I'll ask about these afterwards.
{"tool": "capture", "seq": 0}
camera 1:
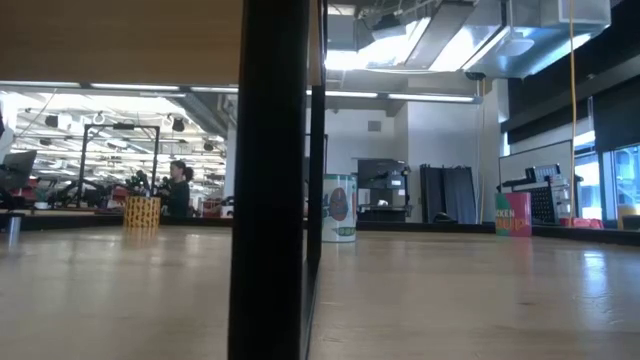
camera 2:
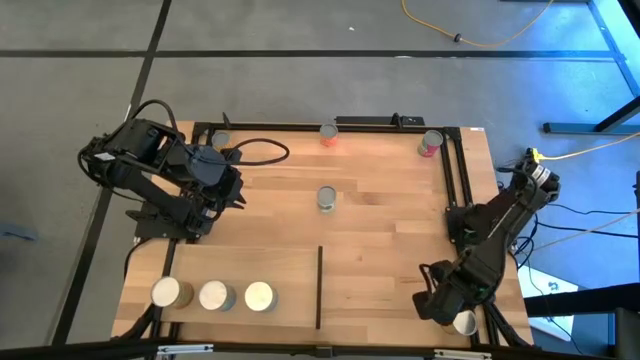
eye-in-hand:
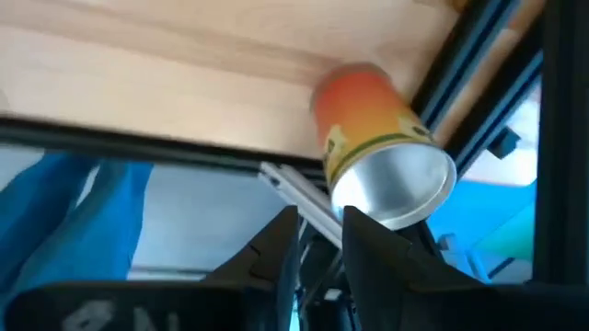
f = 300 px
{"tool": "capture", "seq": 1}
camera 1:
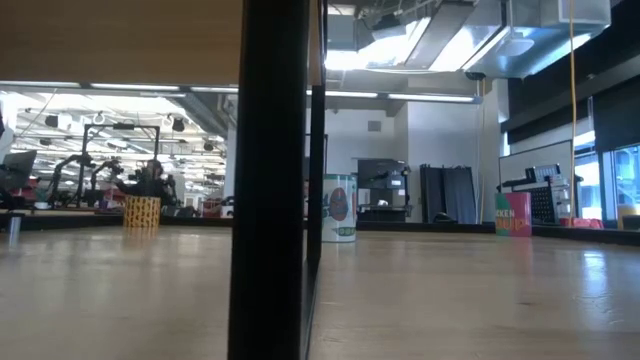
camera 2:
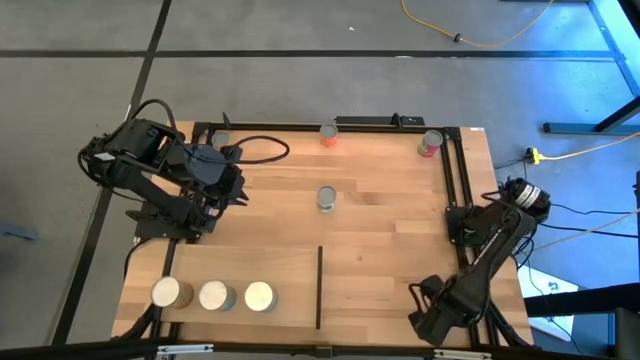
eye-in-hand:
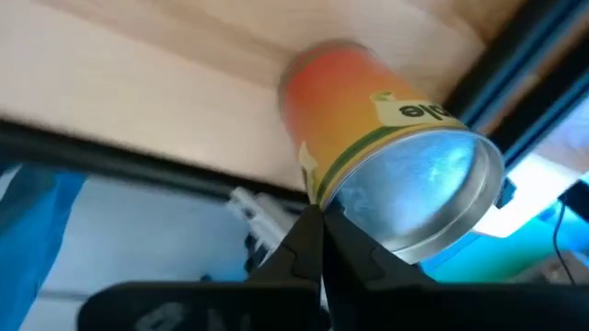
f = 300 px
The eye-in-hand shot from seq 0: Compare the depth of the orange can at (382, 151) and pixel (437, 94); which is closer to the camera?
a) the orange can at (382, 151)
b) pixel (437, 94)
a) the orange can at (382, 151)
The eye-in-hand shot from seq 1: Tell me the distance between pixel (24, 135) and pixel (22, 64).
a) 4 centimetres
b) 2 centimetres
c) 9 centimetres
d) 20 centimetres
a) 4 centimetres
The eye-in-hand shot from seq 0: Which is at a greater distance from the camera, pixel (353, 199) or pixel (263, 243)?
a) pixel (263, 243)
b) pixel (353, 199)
b) pixel (353, 199)
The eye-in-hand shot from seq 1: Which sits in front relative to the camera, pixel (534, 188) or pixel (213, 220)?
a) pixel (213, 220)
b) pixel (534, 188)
b) pixel (534, 188)
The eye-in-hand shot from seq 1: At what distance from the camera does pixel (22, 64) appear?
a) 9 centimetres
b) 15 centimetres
b) 15 centimetres
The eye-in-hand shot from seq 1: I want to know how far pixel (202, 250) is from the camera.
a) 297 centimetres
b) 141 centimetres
b) 141 centimetres
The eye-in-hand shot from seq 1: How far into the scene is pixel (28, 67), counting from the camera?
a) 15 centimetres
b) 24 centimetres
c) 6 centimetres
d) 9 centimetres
a) 15 centimetres
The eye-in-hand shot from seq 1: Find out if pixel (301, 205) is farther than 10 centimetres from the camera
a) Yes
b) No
a) Yes
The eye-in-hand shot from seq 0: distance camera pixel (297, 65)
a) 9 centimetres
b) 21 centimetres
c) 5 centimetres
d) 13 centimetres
b) 21 centimetres
